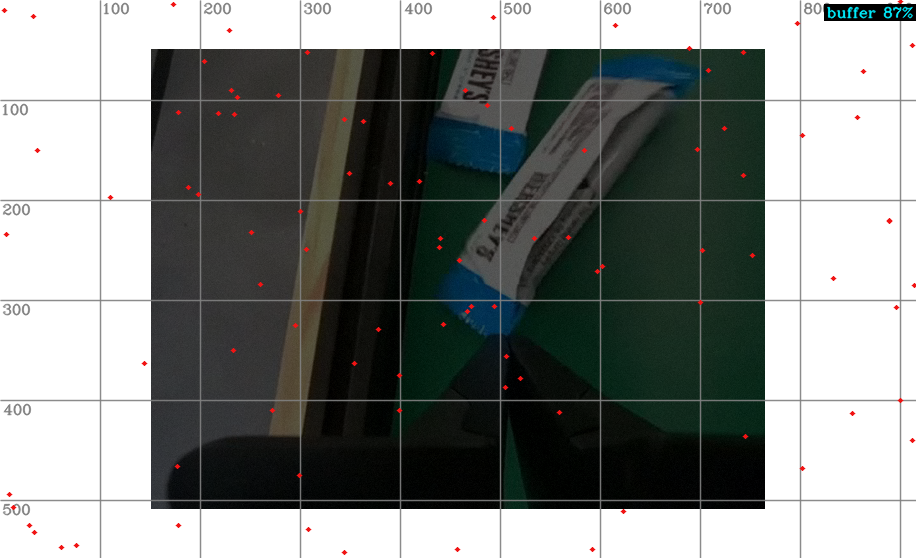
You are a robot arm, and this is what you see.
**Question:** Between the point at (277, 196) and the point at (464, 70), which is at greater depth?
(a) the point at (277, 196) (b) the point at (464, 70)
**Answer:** a

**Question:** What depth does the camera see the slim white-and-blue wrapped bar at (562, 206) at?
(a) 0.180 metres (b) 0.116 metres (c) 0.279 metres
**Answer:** b

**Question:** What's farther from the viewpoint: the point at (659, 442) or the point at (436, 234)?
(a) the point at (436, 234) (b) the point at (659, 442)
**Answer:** a

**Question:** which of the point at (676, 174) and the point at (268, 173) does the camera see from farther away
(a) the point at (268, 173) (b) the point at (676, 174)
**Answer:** a

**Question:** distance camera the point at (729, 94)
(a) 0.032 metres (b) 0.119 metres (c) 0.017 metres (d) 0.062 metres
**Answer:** b

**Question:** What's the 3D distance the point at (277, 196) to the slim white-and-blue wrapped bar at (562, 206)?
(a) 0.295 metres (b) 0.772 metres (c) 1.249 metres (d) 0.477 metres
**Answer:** c

